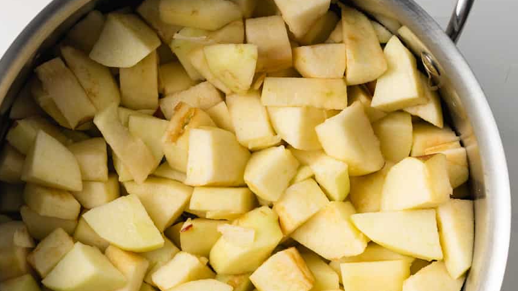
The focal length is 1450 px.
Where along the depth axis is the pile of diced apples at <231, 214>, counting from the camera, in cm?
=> Somewhere near 61.0 cm.
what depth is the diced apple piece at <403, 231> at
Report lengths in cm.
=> Estimated at 58.9 cm.
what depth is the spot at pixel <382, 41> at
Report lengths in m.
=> 0.608 m or so.
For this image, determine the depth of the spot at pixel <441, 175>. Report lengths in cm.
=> Somewhere near 58.4 cm.
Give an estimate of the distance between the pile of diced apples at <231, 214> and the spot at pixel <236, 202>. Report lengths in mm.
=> Roughly 6 mm in a straight line.
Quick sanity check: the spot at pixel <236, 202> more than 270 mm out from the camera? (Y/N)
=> Y
